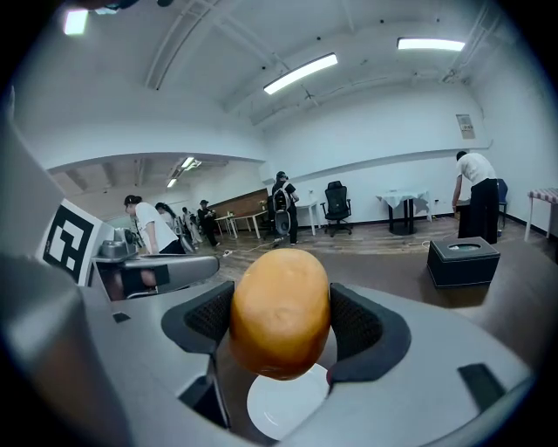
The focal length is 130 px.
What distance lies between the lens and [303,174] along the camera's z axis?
344.2 cm

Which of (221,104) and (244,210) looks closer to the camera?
(221,104)

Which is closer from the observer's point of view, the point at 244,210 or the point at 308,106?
the point at 308,106

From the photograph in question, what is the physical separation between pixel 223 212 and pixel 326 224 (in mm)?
4522

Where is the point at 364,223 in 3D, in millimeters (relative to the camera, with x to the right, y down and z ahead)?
(2092, 89, 2962)

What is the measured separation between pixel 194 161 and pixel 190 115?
93.70 inches

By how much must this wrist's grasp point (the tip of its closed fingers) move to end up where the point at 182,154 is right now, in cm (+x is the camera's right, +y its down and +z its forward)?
(-174.5, -120.8, 180.9)

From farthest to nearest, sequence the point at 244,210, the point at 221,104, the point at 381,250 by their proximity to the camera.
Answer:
the point at 244,210, the point at 221,104, the point at 381,250

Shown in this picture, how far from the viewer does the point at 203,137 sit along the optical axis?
2112mm

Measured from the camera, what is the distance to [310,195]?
137.06 inches

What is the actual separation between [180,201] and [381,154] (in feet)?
29.283

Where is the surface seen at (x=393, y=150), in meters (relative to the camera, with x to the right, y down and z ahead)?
(2.460, -1.499, 2.162)

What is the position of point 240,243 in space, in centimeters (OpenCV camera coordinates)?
(-122.3, 71.7, 388.4)

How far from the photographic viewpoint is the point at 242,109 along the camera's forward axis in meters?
2.705

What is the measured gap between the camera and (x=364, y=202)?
2851mm

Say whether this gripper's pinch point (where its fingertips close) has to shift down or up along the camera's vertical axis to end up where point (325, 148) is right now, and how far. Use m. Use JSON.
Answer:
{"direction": "up", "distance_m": 1.796}

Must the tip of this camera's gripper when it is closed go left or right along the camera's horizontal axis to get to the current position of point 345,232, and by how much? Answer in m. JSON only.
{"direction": "right", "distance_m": 1.497}

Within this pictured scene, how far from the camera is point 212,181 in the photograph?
571.4 cm

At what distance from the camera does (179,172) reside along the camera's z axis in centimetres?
425.6

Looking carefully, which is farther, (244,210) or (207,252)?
(244,210)

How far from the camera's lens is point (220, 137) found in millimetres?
2419

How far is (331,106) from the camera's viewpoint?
99.00 inches

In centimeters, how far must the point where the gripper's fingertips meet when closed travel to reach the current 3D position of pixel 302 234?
339.5

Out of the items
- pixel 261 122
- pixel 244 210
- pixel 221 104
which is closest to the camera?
pixel 221 104

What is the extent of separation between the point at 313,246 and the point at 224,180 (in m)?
4.592

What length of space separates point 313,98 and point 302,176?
6.298 feet

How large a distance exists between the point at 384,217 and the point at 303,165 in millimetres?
2424
